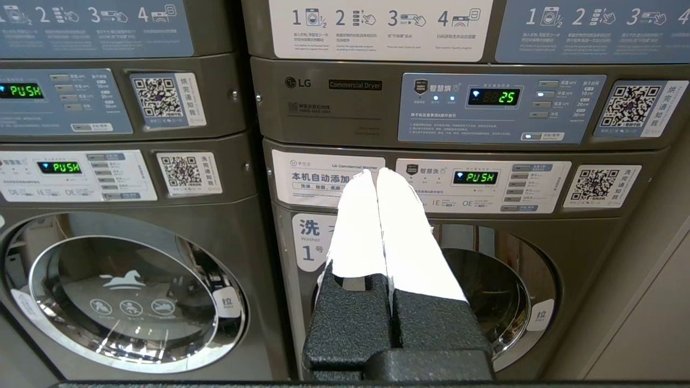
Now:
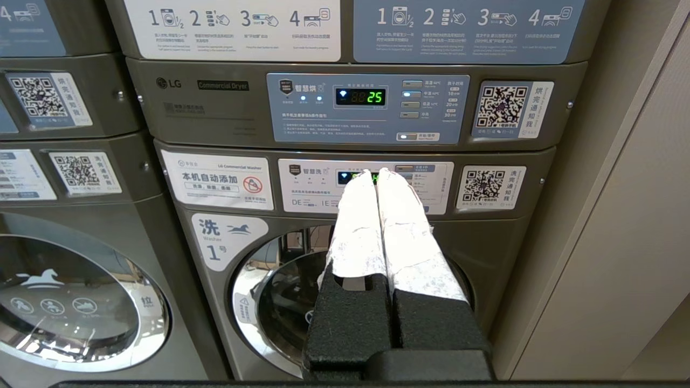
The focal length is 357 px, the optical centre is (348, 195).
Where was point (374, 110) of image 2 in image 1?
[505, 110]
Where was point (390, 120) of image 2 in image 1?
[518, 120]
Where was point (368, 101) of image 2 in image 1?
[500, 101]
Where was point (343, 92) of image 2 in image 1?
[476, 92]
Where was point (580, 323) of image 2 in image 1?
[671, 321]
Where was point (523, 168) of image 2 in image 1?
[638, 167]
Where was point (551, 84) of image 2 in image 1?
[685, 83]
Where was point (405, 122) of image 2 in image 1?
[533, 121]
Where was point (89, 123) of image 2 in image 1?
[203, 123]
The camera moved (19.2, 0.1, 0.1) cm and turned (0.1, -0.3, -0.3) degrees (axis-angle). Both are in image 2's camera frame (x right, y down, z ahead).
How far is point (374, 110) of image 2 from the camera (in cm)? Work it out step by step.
Same point in image 1: (505, 110)
Lens distortion: small
Without the rotation = (505, 110) rotated by (-0.1, 0.3, 0.3) degrees = (508, 111)
Shift in x = 508 - 374 = 134 px
Pixels from centre = 508 - 348 = 160 px
Depth = (focal length * move right - pixels from centre * move ahead) / shift = (357 * 19.2 - 160 * 0.1) / 134 = (6854.4 - 16) / 134 = 6838.4 / 134 = 51.0 cm
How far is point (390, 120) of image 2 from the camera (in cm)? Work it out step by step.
Same point in image 1: (518, 120)
Lens distortion: small
Without the rotation = (518, 120) rotated by (-0.1, 0.3, 0.3) degrees = (521, 121)
Shift in x = 521 - 390 = 131 px
Pixels from centre = 521 - 348 = 173 px
Depth = (focal length * move right - pixels from centre * move ahead) / shift = (357 * 19.2 - 173 * 0.1) / 131 = (6854.4 - 17.3) / 131 = 6837.1 / 131 = 52.2 cm
